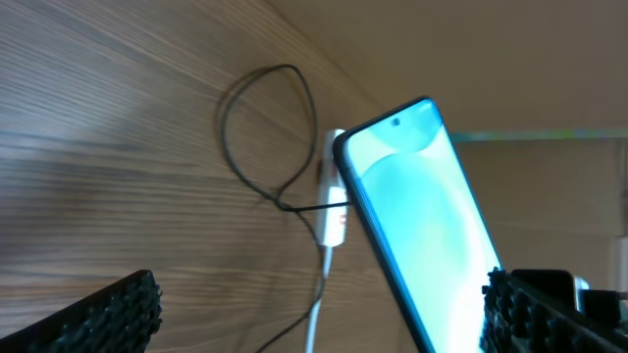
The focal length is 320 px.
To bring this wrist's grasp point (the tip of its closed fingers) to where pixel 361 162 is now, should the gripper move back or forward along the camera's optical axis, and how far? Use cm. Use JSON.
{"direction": "forward", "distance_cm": 3.1}

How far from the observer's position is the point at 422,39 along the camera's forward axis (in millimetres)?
485

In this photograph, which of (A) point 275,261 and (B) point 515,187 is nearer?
(A) point 275,261

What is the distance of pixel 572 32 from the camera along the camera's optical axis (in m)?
0.422

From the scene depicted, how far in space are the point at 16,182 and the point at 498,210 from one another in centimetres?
88.7

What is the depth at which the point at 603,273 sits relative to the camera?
660 millimetres

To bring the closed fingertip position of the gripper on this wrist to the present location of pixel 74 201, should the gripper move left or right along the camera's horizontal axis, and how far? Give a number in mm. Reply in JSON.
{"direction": "left", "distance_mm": 214}

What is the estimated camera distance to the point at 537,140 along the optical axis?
782 millimetres

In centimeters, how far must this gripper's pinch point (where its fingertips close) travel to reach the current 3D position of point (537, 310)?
5.7

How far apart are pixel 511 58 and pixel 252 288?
525 mm

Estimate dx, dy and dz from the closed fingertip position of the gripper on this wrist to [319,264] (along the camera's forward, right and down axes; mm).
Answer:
(475, 9, 122)

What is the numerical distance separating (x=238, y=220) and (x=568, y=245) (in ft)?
2.379

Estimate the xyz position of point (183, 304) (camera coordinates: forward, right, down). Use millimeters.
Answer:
(368, -152, 148)

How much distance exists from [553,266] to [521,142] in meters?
0.302

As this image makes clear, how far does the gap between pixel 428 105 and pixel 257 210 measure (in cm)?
33.6

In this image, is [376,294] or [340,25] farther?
[376,294]

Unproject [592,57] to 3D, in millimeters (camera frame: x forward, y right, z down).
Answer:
(461, 404, -174)

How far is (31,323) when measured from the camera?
26.2 centimetres

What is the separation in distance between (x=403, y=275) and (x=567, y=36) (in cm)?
48.7

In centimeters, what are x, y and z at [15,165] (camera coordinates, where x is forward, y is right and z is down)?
(25.1, -23.8, -0.9)

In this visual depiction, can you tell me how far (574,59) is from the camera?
1.546 ft

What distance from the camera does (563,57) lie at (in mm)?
471

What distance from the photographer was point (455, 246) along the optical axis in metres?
0.153

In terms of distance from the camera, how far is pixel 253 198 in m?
0.447

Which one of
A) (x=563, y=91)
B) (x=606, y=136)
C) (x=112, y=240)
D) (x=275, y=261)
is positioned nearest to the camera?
(x=112, y=240)

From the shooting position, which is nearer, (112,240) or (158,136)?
(112,240)

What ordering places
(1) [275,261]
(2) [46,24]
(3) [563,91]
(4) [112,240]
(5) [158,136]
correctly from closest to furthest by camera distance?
(2) [46,24]
(4) [112,240]
(5) [158,136]
(1) [275,261]
(3) [563,91]
